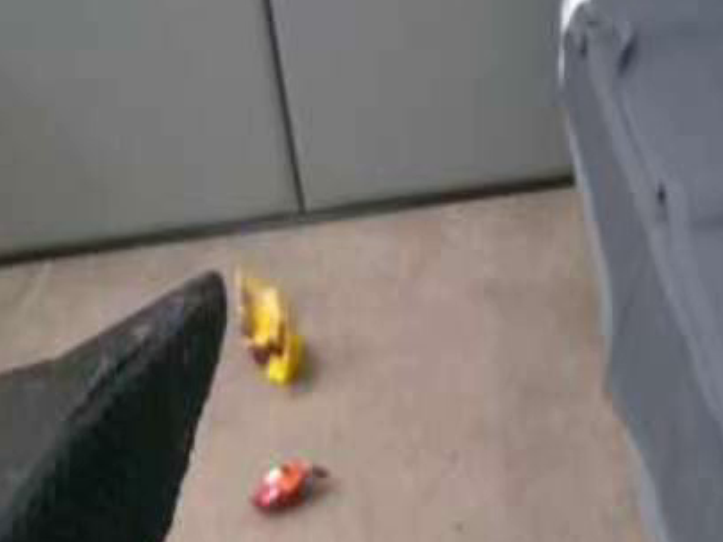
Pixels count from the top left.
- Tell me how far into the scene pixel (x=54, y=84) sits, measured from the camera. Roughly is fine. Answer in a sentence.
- It's roughly 4 feet from the lens.
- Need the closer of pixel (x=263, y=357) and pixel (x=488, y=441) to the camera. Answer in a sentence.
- Pixel (x=488, y=441) sits closer.
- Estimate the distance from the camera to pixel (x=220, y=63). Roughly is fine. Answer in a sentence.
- Pixel (x=220, y=63) sits about 4 feet away.
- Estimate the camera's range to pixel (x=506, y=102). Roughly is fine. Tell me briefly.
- 4 feet.
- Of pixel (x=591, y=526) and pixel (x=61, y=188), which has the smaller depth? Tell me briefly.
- pixel (x=591, y=526)
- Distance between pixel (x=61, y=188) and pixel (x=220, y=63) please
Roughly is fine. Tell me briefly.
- Just about 1 foot.
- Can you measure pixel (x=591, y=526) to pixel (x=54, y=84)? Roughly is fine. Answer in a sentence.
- They're about 3 feet apart.
